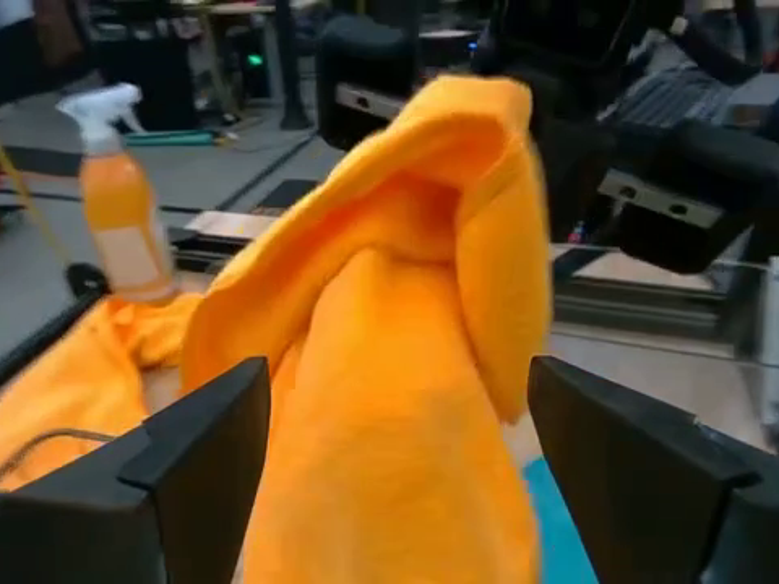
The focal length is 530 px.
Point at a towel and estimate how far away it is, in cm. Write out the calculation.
Position in the image: (385, 294)
Edge pixels: (185, 330), (547, 330)
Apparent span = 547 - 185 = 362 px
Actual span ≈ 10.6 cm
Depth = focal length · actual span / apparent span = 530 · 10.6 / 362 = 15.5 cm
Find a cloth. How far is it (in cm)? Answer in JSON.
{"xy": [75, 391], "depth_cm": 50.5}
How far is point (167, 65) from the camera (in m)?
4.03
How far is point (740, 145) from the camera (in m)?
0.19
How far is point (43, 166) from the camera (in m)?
3.89
